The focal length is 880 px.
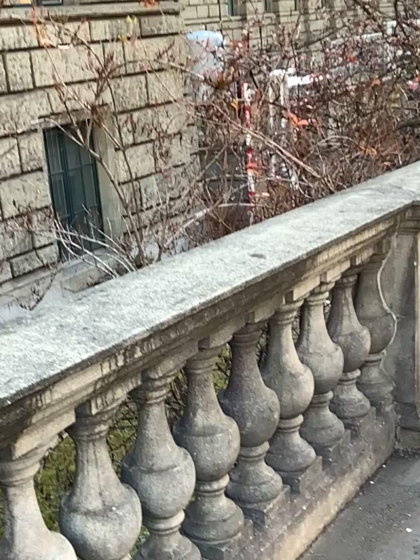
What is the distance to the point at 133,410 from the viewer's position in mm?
2156

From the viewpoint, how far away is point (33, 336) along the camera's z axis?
1.78 m

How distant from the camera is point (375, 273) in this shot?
3.49m

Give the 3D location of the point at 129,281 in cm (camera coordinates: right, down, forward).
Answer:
(-20, 0, 222)

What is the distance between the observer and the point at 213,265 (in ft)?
7.77

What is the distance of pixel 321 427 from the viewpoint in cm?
313

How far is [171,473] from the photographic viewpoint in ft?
7.72

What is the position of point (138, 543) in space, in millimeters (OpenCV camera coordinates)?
(-191, 706, 2313)

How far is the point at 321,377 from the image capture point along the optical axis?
315 centimetres

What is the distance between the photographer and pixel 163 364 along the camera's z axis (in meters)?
2.18

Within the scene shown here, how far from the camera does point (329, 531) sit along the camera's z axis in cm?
304
